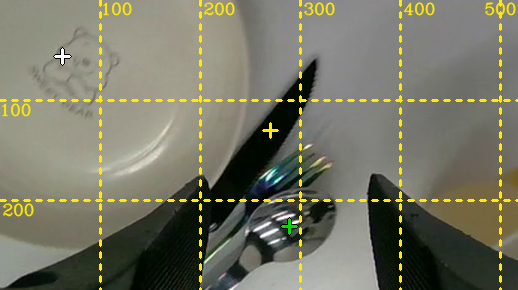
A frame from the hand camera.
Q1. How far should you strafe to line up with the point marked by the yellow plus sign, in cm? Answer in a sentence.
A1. The left/right displacement of the point marked by the yellow plus sign relative to the tool tip is 1.1 centimeters left.

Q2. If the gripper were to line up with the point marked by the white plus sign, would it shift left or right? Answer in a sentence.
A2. With respect to the fingers, the point marked by the white plus sign is located on the left.

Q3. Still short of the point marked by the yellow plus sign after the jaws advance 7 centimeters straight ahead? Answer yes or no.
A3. yes

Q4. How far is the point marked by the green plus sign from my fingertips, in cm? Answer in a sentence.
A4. The Euclidean distance from the gripper fingertips to the point marked by the green plus sign is 12.7 centimeters.

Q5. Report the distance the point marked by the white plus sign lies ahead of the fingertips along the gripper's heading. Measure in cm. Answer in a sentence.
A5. Moving straight along its axis, the tool tip reaches the level of the point marked by the white plus sign after 12.8 centimeters.

